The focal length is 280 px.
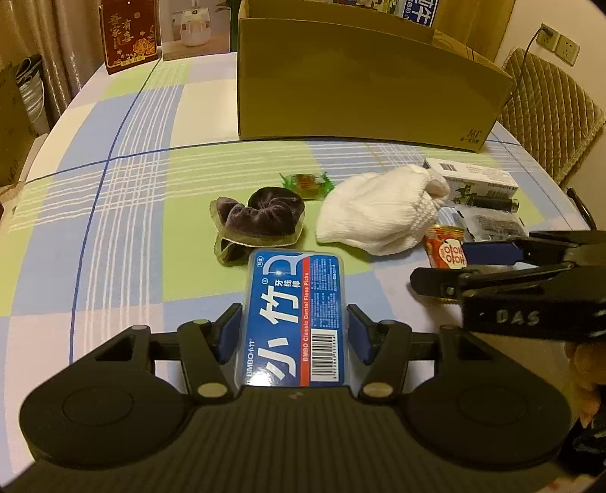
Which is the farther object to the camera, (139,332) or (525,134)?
(525,134)

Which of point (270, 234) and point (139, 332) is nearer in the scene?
point (139, 332)

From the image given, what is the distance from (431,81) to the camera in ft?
0.786

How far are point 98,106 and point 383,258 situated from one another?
1.420 ft

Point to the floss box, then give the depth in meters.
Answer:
(295,319), 0.130 meters

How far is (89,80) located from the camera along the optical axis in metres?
0.371

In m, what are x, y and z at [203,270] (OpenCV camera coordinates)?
(-0.063, 0.020, 0.185)

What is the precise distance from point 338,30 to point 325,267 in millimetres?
202

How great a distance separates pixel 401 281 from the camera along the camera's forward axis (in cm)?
19.5

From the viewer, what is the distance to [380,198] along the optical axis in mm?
182

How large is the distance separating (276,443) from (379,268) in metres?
0.170

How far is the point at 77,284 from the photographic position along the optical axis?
162 mm

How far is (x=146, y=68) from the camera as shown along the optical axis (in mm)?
400

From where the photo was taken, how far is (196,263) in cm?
18.8

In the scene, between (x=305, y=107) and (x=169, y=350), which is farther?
(x=305, y=107)

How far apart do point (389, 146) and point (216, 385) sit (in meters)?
0.314

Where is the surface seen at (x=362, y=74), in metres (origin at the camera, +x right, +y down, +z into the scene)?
(0.064, -0.159, 0.232)

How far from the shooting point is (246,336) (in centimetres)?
12.4
